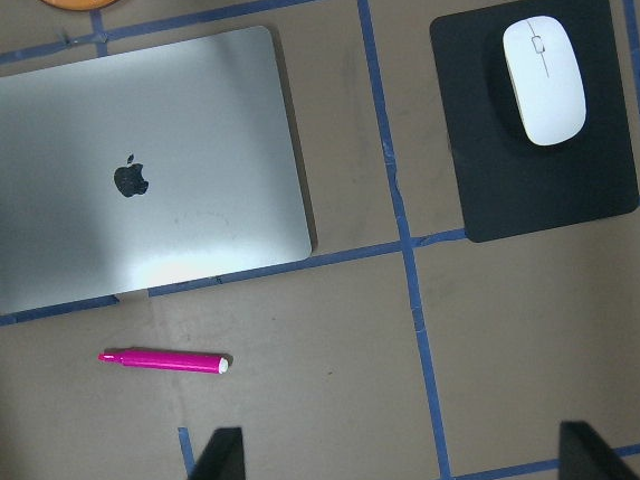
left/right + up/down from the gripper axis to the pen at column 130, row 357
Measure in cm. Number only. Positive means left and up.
23.3, -8.4
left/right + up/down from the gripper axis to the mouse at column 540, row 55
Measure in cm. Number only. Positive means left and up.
-14.4, 19.2
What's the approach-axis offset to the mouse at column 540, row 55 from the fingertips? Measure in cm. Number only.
31.6
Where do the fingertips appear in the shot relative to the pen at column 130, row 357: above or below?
below
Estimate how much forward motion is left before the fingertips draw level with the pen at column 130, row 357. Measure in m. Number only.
0.330
